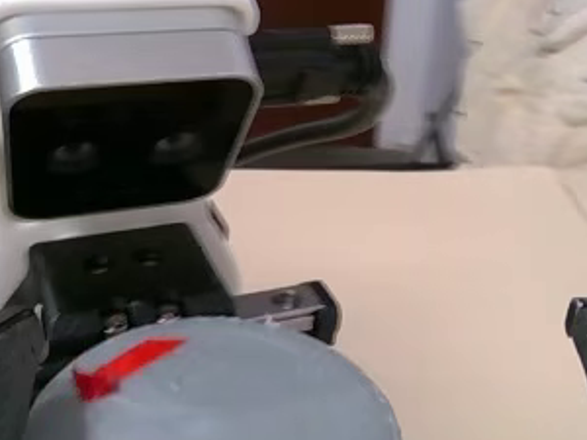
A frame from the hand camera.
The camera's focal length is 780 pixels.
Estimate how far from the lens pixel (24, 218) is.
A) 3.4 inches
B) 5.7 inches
B
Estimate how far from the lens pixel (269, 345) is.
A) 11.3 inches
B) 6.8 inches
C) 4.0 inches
C
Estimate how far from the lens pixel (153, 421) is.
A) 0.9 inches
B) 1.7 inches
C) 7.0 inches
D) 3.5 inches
D
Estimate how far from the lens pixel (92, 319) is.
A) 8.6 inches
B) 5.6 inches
B
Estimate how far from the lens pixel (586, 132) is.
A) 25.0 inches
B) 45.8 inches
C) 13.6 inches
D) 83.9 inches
B
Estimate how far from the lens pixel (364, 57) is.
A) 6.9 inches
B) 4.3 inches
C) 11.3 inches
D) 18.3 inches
A
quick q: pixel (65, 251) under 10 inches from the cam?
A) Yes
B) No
A
